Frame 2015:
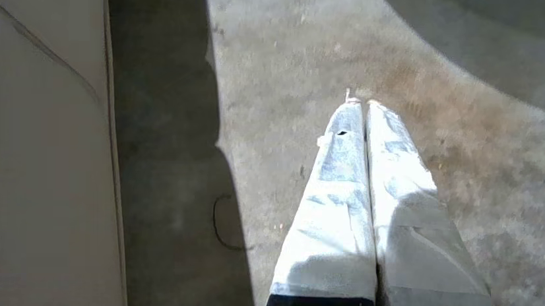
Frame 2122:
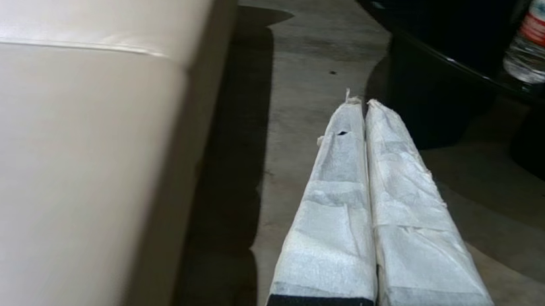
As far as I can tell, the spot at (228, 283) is 81.0 cm from the camera.
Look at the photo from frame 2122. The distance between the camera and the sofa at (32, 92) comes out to 49.2 cm.
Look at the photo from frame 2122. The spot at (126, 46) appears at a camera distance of 58.1 cm.
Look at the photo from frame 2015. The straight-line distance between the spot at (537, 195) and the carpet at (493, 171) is 8.0 cm.
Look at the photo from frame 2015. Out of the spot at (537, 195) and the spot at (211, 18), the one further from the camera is the spot at (211, 18).
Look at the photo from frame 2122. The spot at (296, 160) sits 104.7 cm from the camera.
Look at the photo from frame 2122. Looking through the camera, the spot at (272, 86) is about 125.5 cm away.
